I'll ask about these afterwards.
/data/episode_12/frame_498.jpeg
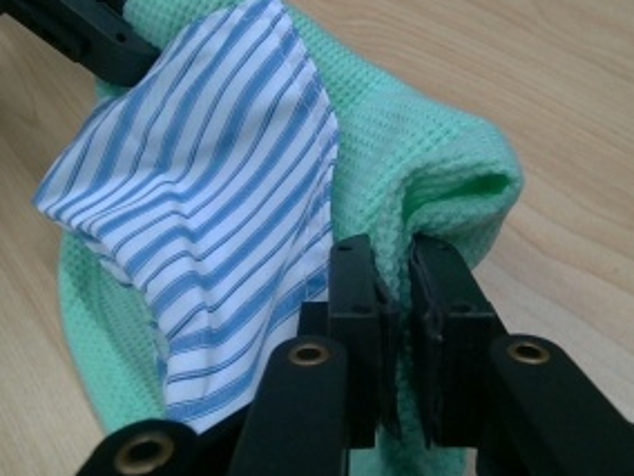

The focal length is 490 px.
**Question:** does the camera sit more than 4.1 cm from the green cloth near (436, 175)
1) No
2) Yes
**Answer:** 2) Yes

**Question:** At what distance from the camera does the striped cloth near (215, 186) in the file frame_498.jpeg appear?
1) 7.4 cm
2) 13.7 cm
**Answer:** 2) 13.7 cm

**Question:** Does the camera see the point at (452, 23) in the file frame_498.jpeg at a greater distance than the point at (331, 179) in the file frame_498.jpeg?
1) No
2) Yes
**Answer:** 2) Yes

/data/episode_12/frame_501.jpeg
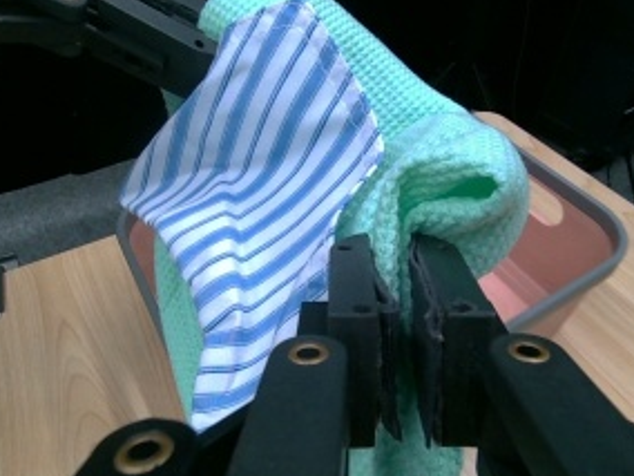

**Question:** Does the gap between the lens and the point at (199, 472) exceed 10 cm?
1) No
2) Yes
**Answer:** 1) No

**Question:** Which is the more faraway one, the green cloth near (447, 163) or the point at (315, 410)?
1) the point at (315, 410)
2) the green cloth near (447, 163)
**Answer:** 2) the green cloth near (447, 163)

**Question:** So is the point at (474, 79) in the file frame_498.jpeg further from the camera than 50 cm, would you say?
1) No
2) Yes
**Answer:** 1) No

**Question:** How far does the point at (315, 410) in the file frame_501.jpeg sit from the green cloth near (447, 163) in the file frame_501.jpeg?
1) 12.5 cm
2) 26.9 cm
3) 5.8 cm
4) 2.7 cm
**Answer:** 3) 5.8 cm

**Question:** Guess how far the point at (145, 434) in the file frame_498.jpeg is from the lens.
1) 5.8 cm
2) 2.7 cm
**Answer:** 1) 5.8 cm

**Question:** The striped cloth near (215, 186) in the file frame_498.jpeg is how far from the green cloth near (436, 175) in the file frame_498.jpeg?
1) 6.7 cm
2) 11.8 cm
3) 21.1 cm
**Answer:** 1) 6.7 cm

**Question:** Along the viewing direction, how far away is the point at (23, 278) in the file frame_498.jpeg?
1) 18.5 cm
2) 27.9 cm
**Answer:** 1) 18.5 cm

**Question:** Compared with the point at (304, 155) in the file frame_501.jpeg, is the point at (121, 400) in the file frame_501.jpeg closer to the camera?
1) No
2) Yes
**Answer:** 1) No

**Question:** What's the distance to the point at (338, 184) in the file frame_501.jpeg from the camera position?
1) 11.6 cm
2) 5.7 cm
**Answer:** 1) 11.6 cm

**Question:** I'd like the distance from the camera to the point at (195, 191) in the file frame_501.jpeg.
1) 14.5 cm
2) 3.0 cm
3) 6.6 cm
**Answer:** 1) 14.5 cm

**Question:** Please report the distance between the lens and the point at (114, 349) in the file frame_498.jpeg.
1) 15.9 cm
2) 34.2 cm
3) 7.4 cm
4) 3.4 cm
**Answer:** 1) 15.9 cm

